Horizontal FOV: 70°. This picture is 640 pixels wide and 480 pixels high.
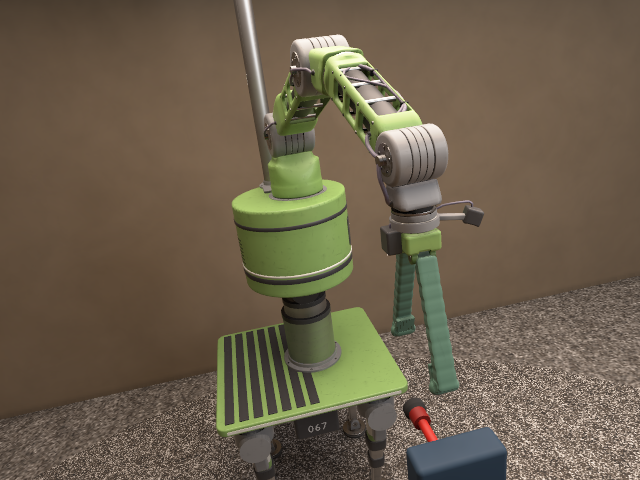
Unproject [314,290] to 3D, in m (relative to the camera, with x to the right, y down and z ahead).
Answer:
(-0.016, 0.144, 1.304)

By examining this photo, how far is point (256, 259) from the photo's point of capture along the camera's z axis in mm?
1299

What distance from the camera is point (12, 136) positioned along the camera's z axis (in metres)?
1.884

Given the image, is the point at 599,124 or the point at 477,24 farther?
the point at 599,124

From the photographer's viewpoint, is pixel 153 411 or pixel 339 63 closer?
pixel 339 63

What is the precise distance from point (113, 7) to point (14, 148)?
70.9cm

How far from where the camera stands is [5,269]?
205.1 cm

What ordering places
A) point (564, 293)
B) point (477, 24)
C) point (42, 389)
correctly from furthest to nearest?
point (564, 293) → point (42, 389) → point (477, 24)

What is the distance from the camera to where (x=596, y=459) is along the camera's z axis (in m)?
1.646

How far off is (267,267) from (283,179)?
251mm

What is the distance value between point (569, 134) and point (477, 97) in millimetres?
578

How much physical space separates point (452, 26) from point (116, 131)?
1564 mm

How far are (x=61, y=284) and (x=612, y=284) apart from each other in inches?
118.58

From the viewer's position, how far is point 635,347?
2185 millimetres

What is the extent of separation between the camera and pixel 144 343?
2.301 m

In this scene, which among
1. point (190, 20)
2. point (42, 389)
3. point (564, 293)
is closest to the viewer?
point (190, 20)

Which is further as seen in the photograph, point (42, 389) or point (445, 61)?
point (42, 389)

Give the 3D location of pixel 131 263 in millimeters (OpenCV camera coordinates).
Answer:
(-886, 111, 2155)

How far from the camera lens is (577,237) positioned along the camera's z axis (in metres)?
2.614

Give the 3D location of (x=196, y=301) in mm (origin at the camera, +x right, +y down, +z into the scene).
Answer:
(-615, 306, 2282)

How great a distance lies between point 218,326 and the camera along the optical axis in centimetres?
235.1

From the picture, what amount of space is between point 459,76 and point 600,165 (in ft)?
3.245

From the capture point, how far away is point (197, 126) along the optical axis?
2.013 metres
